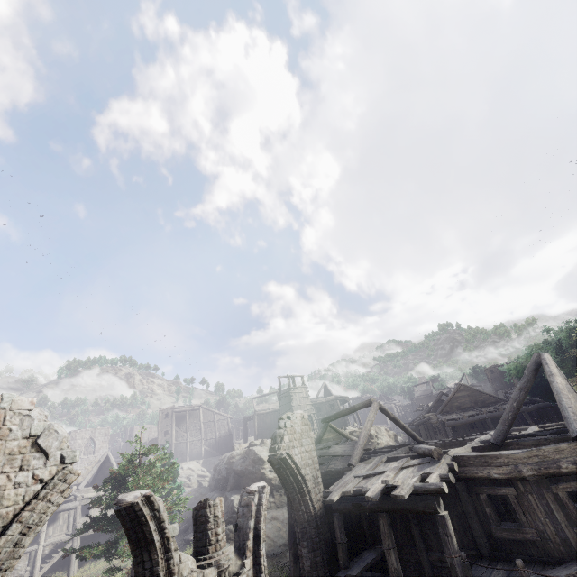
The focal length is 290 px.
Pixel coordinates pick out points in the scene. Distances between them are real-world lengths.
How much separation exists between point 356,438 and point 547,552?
27313 millimetres

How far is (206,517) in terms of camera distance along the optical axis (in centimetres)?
875

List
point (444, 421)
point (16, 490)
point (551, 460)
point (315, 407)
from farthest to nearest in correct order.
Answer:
point (315, 407)
point (444, 421)
point (551, 460)
point (16, 490)

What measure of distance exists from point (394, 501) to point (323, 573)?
4575mm

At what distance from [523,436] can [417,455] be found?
4.73 metres

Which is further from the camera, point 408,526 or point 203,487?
point 203,487

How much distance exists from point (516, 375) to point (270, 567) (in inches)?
1714

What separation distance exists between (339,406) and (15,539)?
4919 cm

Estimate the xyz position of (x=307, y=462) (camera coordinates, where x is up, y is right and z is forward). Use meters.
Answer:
(-8.45, 0.94, 14.05)

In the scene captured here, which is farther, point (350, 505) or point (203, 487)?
point (203, 487)

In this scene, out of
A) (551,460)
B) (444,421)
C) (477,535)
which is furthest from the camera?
(444,421)

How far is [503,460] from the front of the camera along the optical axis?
34.1 feet

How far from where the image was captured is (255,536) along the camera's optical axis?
384 inches

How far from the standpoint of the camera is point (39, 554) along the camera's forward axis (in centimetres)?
2238

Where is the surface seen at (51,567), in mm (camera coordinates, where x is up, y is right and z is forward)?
(-23182, -19662, 23969)

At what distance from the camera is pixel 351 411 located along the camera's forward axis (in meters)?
20.0

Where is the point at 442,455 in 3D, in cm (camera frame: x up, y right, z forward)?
(-655, 602, 1130)

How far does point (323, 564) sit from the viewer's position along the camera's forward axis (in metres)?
11.9

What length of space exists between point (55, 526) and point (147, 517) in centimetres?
2896

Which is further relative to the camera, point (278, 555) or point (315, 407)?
point (315, 407)

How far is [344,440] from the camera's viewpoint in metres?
17.7

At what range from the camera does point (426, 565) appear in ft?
36.5

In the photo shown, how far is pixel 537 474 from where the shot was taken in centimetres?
962
